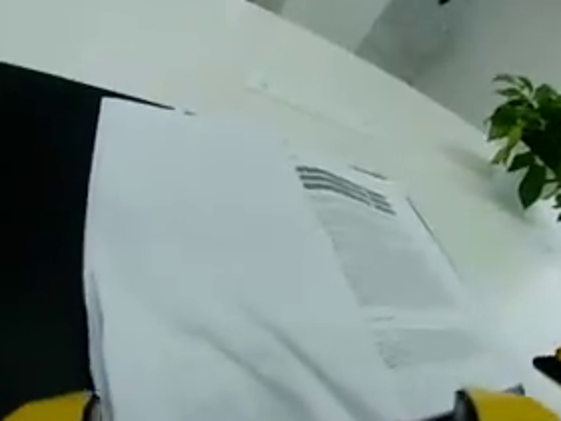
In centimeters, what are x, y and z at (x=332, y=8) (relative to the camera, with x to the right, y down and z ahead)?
(36.8, -142.5, 271.2)

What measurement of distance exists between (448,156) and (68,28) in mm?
749

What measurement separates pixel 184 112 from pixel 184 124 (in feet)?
0.095

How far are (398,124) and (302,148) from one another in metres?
0.429

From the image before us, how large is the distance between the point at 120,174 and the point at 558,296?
27.49 inches

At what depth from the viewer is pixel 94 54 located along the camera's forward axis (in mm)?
386

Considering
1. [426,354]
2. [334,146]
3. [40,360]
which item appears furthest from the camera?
[334,146]

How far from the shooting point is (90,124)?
0.301m

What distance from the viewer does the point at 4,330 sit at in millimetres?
159

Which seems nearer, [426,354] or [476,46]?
[426,354]

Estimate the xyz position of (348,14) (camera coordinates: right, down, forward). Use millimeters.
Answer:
(494, -1420, 2789)

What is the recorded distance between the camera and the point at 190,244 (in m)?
0.262

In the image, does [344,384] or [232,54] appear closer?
[344,384]

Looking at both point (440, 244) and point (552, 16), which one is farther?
point (552, 16)

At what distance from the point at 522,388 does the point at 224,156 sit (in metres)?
0.362

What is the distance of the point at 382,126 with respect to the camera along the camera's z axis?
2.378 feet

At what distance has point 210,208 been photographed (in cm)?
29.8

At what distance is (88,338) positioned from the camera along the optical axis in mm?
182

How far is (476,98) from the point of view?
277.6cm

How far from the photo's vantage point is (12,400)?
5.47 inches

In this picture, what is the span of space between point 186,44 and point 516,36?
2926 millimetres

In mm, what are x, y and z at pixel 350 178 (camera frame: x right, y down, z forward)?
(76, -35, 450)

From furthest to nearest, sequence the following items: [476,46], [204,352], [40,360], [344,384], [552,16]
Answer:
[476,46]
[552,16]
[344,384]
[204,352]
[40,360]
